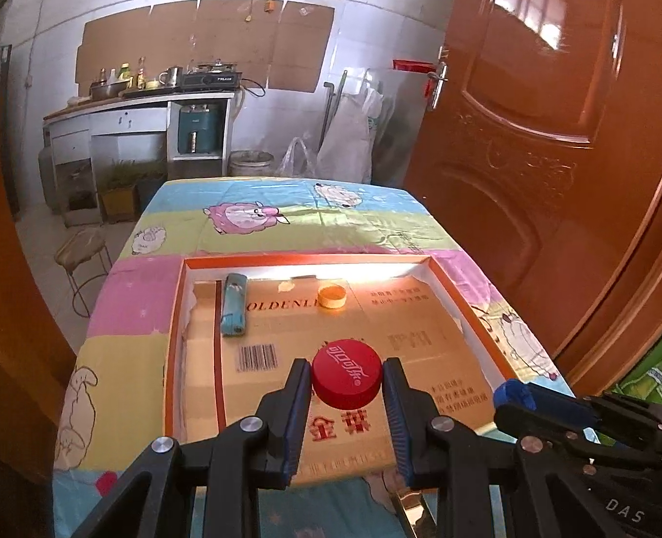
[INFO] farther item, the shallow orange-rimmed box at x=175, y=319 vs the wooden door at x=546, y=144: wooden door
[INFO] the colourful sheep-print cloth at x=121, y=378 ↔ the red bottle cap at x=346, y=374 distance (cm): 21.0
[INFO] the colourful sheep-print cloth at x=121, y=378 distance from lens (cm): 19.7
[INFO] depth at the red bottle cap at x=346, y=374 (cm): 11.5
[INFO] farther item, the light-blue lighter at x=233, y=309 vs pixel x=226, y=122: pixel x=226, y=122
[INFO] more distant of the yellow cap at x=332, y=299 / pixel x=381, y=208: pixel x=381, y=208
